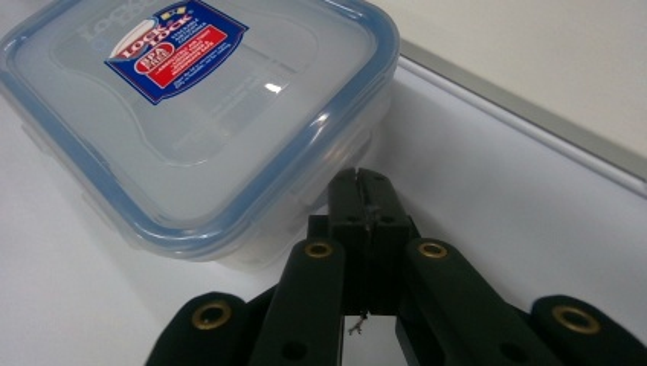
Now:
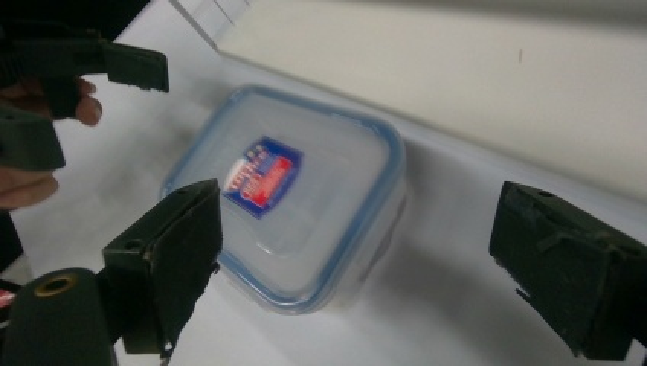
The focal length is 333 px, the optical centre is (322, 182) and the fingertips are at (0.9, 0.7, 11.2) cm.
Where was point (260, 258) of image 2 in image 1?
[140, 162]
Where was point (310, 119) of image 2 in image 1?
out of view
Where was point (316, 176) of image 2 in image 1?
[259, 59]
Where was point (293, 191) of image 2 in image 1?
[218, 74]
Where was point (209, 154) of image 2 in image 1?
[102, 8]
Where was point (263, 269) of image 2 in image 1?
[141, 179]
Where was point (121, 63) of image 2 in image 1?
out of view
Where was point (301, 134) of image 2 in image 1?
[251, 4]
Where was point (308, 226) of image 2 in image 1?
[230, 126]
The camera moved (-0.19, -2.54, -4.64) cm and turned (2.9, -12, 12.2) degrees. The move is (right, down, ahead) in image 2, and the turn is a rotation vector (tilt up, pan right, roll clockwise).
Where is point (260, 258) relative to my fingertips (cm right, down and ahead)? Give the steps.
Same point in image 1: (140, 162)
Lens distortion: small
Without the rotation = (140, 162) rotated by (-2.9, 12, -12.2) degrees = (223, 208)
Shift in y = 208 − 258 = -50 px
Pixels from centre = 208 − 182 = 26 px
Depth = (focal length × move down − pixels from centre × move ahead) / shift = (333 × (-2.54) − 26 × (-4.64)) / (-50) = (-845.82 − (-120.64)) / (-50) = -725.18 / (-50) = 14.5 cm
Right of the camera = (x − centre x) × depth / focal length = (260 − 322) × 14.5 / 333 = -2.7 cm
Down from the camera = (y − centre y) × depth / focal length = (258 − 182) × 14.5 / 333 = 3.3 cm
Offset = (right, down, depth) − fingertips = (-2.7, 3.3, 14.5) − (0.9, 0.7, 11.2) = (-3.6, 2.6, 3.3) cm
Between the fingers? no
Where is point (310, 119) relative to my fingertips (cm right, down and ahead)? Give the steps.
Same point in image 1: out of view, so can't triangulate
Depth ≈ 16.5 cm
Right of the camera = (x − centre x) × depth / focal length = (310 − 322) × 16.5 / 333 = -0.6 cm
Down from the camera = (y − centre y) × depth / focal length = (119 − 182) × 16.5 / 333 = -3.1 cm
Offset = (right, down, depth) − fingertips = (-0.6, -3.1, 16.5) − (0.9, 0.7, 11.2) = (-1.5, -3.8, 5.3) cm
Between the fingers? no
